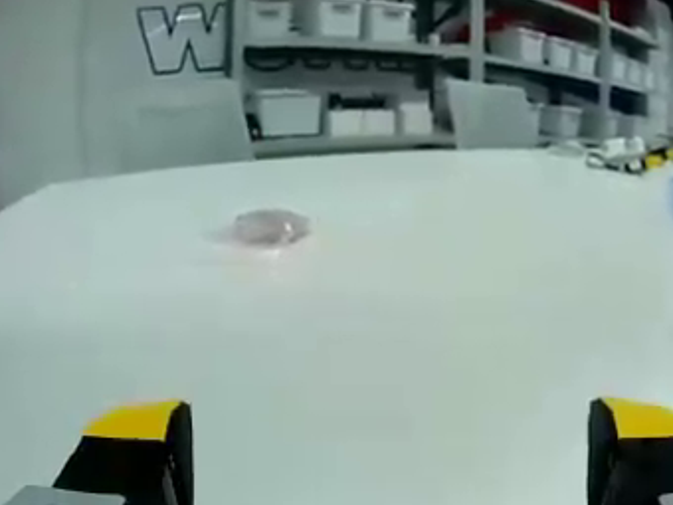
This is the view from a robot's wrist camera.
Comparing the spot at column 90, row 92 and the white table at column 400, row 323, the smaller distance from the camera belongs to the white table at column 400, row 323.
Comparing the spot at column 129, row 147 and the spot at column 515, row 230, the smaller distance from the camera belongs to the spot at column 515, row 230.
Comparing the spot at column 434, row 127 and the spot at column 40, row 183, the smaller distance from the camera belongs to the spot at column 40, row 183.
From where the picture was taken, the spot at column 268, row 76 is about 270 centimetres away.
The spot at column 476, row 50 has a depth from the camera of 238 centimetres.
The 3D distance between the spot at column 515, row 230 and the white table at column 400, row 323 comes to 27 centimetres.
